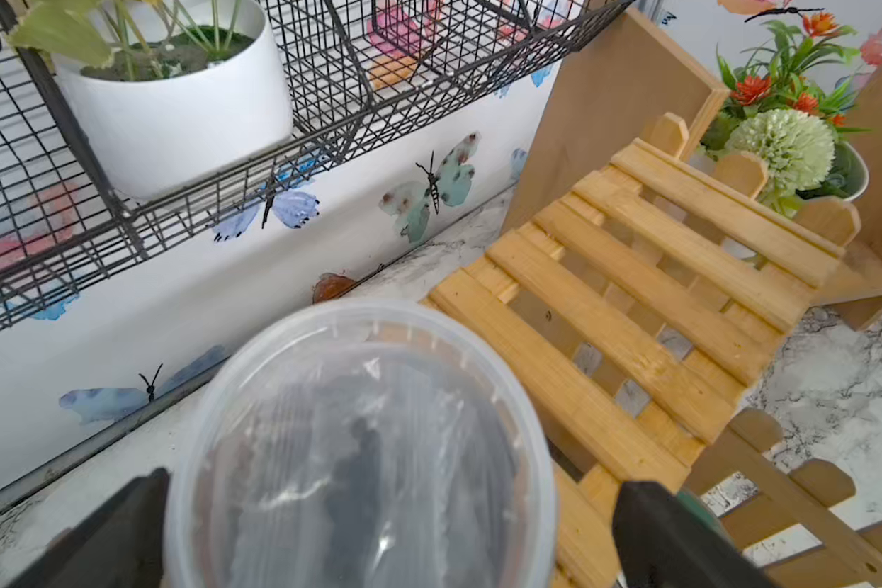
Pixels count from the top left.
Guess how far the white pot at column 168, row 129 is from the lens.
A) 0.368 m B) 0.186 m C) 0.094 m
B
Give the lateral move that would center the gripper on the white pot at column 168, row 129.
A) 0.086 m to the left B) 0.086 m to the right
A
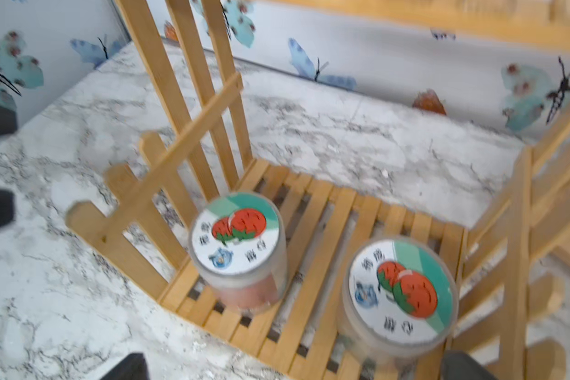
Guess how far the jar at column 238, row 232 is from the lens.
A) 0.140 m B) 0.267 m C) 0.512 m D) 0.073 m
B
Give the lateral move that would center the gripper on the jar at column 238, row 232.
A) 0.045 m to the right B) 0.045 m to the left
B
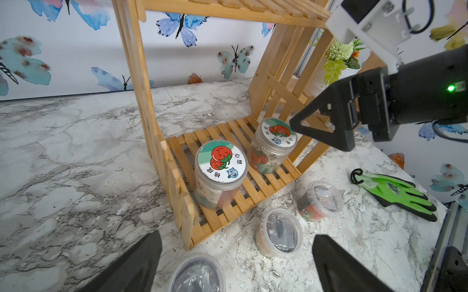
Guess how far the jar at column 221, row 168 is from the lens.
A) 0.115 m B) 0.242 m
B
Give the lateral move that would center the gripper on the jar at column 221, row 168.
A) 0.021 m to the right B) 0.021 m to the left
B
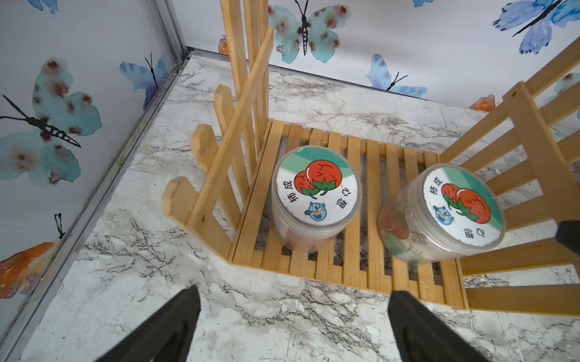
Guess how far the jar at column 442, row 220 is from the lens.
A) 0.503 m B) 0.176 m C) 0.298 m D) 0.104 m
B
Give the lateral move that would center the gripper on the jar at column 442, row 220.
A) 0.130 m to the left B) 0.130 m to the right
B
